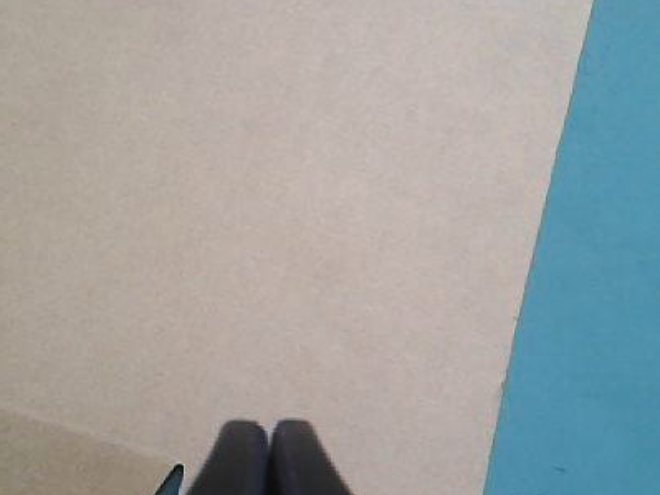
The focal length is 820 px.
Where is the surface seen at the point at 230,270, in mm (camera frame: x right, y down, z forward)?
(-36, 9, 298)

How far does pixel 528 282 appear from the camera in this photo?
12.46 inches

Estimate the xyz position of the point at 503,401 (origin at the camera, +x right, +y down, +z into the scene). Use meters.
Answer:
(0.062, 0.056, 0.302)

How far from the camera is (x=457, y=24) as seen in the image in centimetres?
34.4

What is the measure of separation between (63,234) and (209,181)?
5.7 cm

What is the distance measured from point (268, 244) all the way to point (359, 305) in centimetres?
4.1

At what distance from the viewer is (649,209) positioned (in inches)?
13.12

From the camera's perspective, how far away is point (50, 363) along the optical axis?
0.28 metres

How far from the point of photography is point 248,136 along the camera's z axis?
0.32 metres

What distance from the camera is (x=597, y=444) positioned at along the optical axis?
303 millimetres

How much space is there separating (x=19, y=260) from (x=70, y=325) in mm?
30

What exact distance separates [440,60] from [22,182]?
17.2 cm

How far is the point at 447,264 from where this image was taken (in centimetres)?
31.3

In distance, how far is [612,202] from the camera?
13.05 inches

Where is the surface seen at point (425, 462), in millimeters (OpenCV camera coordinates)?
(33, 76, 291)

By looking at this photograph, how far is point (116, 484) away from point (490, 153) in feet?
0.62

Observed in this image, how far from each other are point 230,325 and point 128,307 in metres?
0.04

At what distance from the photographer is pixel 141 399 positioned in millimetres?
279
